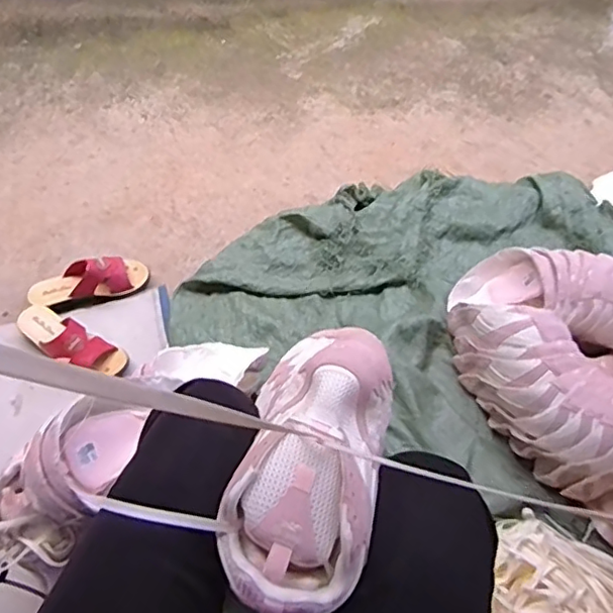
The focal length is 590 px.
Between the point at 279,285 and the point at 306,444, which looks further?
the point at 279,285

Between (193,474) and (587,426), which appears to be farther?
(587,426)

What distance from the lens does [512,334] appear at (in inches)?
37.84

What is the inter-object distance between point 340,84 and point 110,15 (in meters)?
0.845

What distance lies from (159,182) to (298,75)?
57.7 centimetres

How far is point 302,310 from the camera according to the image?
1.145 meters

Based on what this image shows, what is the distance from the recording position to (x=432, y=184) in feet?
4.281

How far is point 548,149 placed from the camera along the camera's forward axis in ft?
4.828

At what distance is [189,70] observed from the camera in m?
1.641

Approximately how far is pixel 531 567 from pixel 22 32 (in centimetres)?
191.3

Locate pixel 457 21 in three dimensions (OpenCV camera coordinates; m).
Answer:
(0.480, -0.910, 1.835)

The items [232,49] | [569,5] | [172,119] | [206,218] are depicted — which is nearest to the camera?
[206,218]

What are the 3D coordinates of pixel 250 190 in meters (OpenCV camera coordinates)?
(-0.133, -0.275, 1.353)

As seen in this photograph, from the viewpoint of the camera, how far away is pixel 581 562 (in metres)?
0.887

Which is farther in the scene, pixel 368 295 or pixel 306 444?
pixel 368 295

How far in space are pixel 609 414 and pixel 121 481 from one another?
685mm

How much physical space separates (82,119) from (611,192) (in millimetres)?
1321

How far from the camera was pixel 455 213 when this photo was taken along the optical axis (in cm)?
127.9

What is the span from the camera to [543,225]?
4.275 ft

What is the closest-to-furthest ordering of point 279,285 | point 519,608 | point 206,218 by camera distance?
point 519,608 < point 279,285 < point 206,218

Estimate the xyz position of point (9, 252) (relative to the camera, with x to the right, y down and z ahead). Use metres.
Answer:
(-0.630, -0.114, 1.189)

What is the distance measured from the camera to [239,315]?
1128 millimetres

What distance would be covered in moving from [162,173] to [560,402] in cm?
96.9
